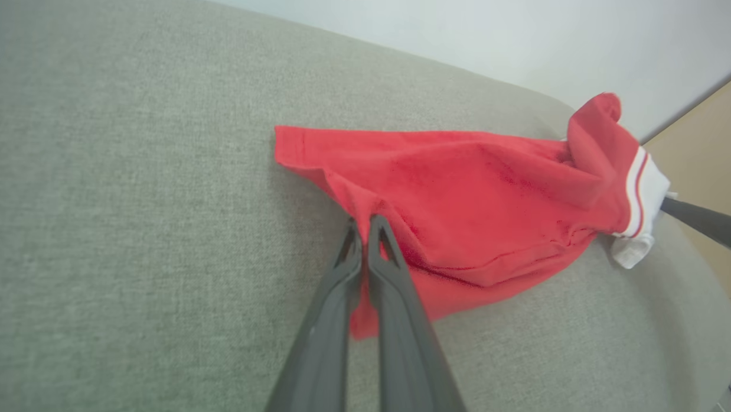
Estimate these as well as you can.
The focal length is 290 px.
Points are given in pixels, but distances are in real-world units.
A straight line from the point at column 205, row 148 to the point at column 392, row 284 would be 5.2 inches long.
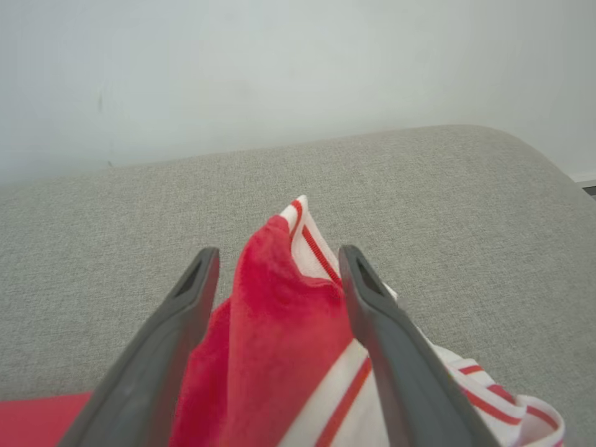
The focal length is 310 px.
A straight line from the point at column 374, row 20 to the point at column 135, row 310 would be 15.4 inches long.
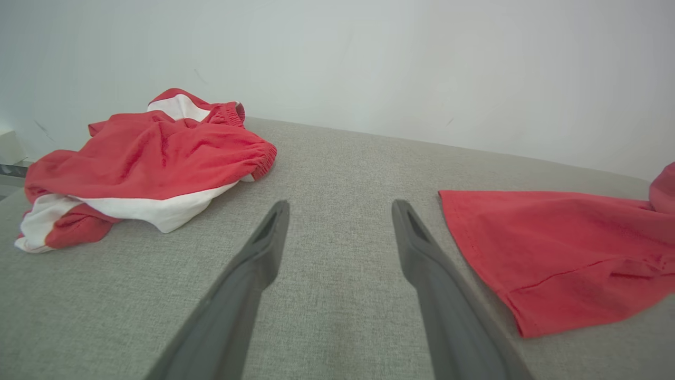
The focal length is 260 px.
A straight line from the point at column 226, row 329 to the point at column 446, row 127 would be 25.5 inches long.
